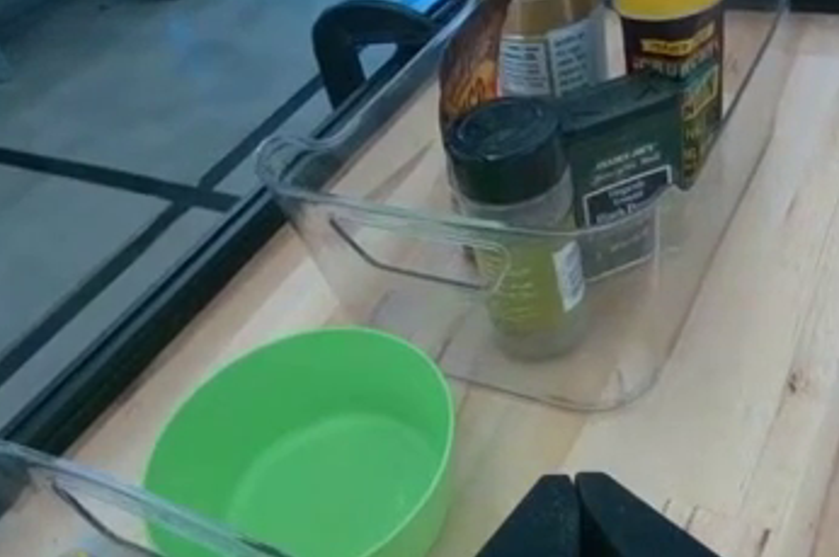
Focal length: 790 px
Input: Should you shift left or right to be lined up with the green bowl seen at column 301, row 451?
Output: left
Input: What forward advance puts the fingertips level with the green bowl? Answer in inches. Just the number.
Output: 8.4
